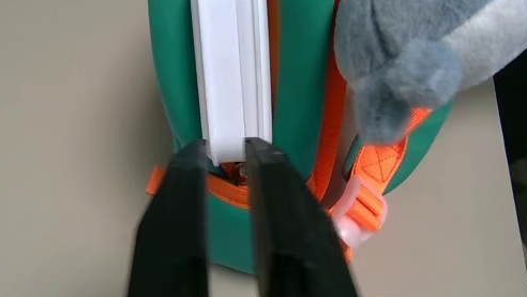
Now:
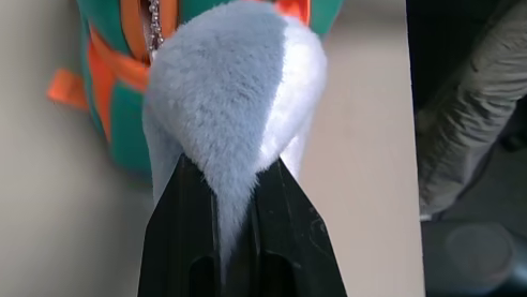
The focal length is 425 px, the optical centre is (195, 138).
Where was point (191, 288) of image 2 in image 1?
on the gripper
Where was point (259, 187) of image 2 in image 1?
on the gripper
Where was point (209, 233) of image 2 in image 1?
on the gripper
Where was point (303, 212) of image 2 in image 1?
on the gripper
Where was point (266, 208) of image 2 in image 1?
on the gripper
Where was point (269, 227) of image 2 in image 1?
on the gripper
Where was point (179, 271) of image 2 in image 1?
on the gripper
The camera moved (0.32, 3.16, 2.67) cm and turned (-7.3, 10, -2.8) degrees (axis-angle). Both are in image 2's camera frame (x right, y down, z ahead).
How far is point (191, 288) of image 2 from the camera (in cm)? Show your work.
In image 1: it moves with the camera, so can't triangulate
Depth by eye ≈ 7.6 cm
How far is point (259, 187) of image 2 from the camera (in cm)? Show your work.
In image 1: it moves with the camera, so can't triangulate
Depth by eye ≈ 9.9 cm
